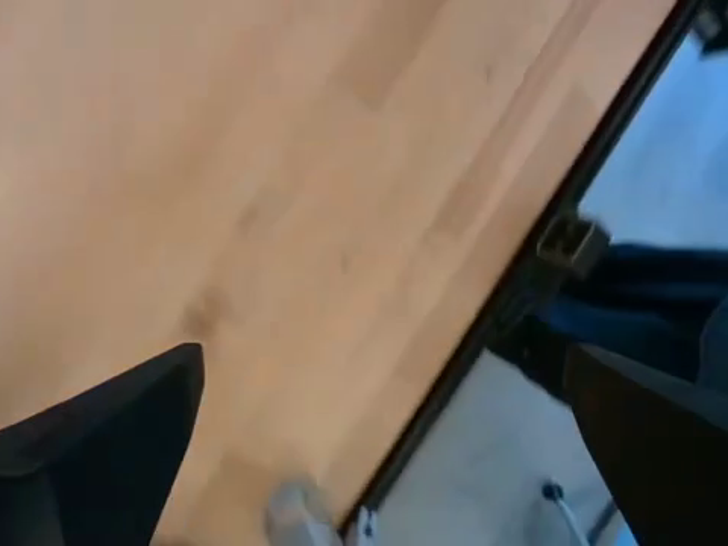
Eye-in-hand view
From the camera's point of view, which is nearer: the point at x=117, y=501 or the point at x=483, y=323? The point at x=117, y=501 is closer.
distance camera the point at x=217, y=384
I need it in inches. Its depth is about 16 in.
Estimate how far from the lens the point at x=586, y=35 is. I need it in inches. Approximately 18 in.
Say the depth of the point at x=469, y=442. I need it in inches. It's 63 in away.
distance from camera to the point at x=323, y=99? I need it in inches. Roughly 15 in from the viewpoint.
